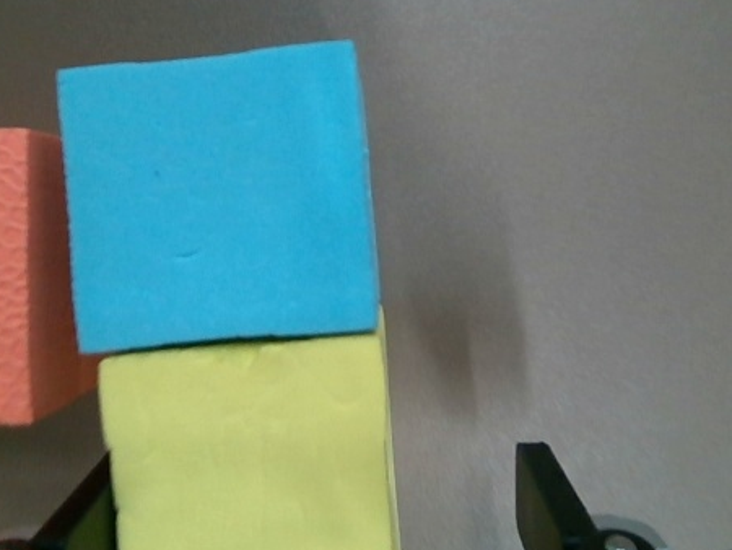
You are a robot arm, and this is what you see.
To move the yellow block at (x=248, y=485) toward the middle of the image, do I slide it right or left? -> right
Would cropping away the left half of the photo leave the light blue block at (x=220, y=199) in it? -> no
